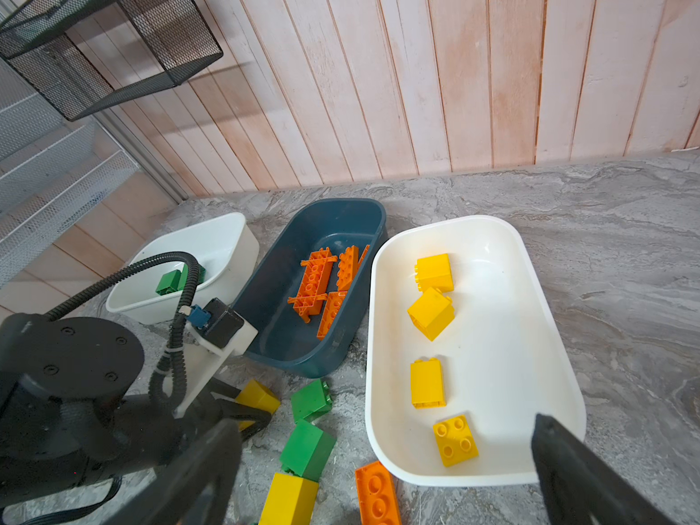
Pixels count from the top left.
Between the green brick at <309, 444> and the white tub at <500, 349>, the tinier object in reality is the green brick.
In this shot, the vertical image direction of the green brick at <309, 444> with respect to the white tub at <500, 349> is down.
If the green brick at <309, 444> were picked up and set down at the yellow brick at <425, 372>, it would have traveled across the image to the right.
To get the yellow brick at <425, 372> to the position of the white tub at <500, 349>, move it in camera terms 3.1 inches to the right, 0.8 inches up and 0.2 inches forward.
